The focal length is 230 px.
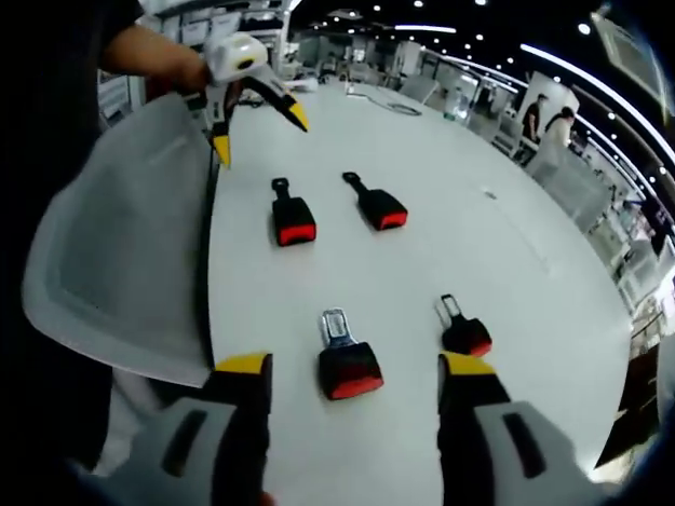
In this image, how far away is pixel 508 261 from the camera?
327 millimetres

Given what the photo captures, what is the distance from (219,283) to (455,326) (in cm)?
26.7

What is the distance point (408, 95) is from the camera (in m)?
1.448

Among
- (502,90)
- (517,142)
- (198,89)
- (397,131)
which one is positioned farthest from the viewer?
(502,90)

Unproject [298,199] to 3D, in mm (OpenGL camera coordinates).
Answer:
(-54, 75, -308)

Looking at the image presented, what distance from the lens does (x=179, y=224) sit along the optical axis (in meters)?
0.242

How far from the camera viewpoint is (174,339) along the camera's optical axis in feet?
0.528

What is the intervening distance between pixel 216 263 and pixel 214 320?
0.248ft

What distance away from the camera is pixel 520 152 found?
2.020 metres

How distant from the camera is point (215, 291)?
0.227 m

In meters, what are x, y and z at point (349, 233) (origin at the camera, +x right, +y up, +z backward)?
(0.016, 0.027, -0.311)

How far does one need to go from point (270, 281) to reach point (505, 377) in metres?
0.315

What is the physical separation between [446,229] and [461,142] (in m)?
0.646

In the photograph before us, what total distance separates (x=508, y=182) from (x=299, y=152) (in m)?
0.671

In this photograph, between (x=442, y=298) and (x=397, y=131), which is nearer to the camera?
(x=442, y=298)

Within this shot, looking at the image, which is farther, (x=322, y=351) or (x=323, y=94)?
(x=323, y=94)

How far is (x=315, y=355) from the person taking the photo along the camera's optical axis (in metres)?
0.202

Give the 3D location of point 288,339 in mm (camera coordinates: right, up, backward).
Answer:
(-48, -84, -209)

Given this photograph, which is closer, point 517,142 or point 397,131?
point 397,131

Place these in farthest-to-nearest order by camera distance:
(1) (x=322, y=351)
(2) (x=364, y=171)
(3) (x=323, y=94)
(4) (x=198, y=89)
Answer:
(3) (x=323, y=94) > (2) (x=364, y=171) > (4) (x=198, y=89) > (1) (x=322, y=351)

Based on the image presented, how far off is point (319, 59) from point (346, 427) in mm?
5571

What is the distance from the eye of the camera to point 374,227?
0.326 m

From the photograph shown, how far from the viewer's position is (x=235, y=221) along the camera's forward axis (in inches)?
11.74
